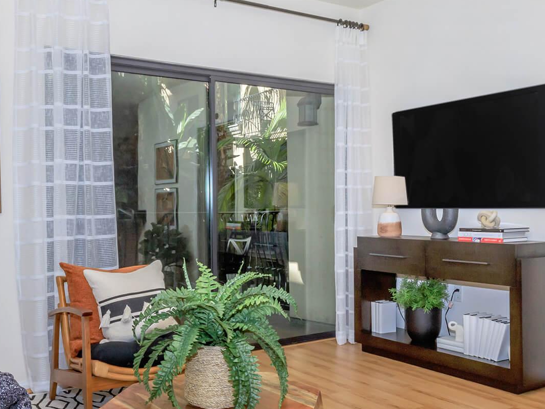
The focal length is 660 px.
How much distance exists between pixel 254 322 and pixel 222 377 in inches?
8.3

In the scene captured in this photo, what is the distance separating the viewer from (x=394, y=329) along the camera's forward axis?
16.1ft

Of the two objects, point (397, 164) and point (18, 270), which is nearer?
point (18, 270)

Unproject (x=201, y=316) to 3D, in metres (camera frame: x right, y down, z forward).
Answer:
(-0.23, 0.37, 2.18)

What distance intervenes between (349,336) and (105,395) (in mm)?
2095

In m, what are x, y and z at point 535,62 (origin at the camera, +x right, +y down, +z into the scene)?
(1.63, -0.87, 4.00)

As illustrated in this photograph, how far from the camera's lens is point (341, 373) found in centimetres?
421

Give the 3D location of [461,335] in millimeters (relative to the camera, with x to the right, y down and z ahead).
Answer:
(1223, 851, 4152)

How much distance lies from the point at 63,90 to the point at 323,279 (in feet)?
7.88

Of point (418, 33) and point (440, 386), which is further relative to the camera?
point (418, 33)

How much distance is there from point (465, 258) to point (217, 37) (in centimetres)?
234

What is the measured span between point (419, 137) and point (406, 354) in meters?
1.58

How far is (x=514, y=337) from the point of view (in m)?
3.63

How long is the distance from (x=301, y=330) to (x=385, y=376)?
3.98ft

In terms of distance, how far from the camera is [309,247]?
5.27 meters

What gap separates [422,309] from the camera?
4.30 meters

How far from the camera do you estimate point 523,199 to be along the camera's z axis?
13.3 ft

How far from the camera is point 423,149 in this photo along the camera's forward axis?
479cm

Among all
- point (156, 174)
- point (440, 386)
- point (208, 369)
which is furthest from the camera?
point (156, 174)

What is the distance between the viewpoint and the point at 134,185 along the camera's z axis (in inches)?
177

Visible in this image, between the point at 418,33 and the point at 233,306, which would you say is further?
the point at 418,33

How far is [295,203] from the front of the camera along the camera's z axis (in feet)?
17.1

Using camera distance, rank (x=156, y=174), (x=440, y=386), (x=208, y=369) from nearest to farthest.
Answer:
(x=208, y=369)
(x=440, y=386)
(x=156, y=174)
